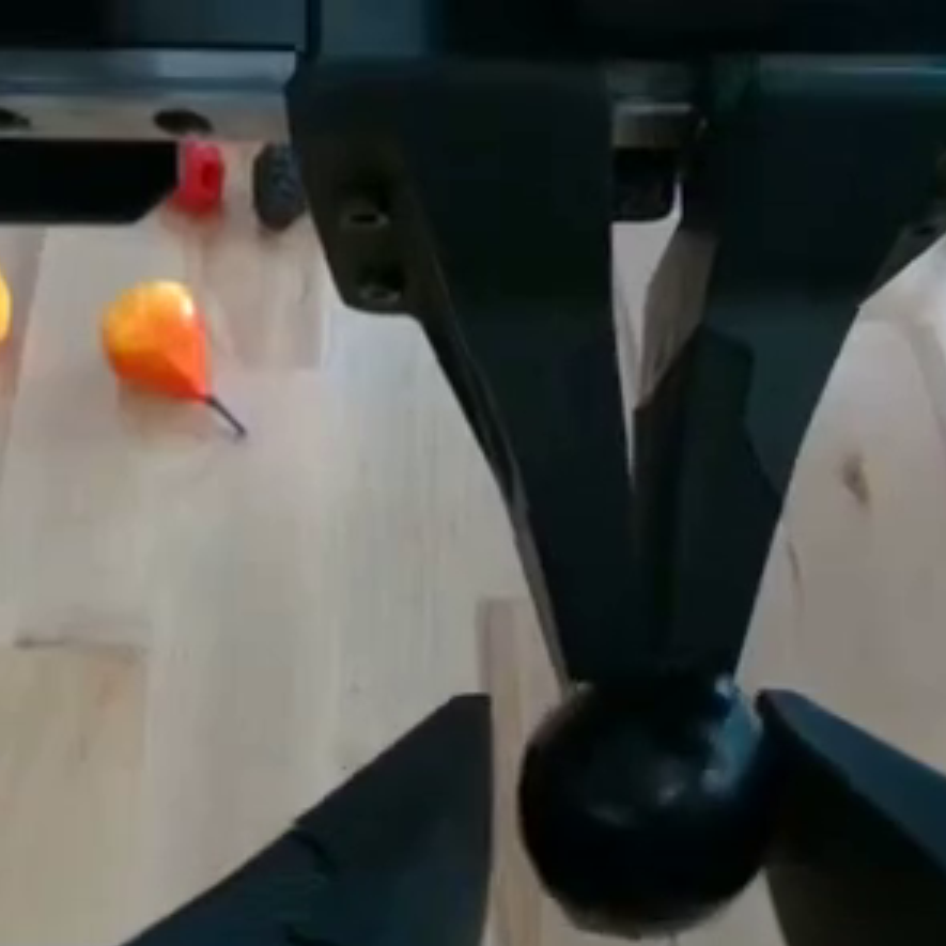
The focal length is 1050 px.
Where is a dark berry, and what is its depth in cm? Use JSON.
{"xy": [639, 812], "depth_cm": 9.3}
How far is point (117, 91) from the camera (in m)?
0.110
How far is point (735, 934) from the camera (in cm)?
26.6
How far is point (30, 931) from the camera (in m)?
0.239
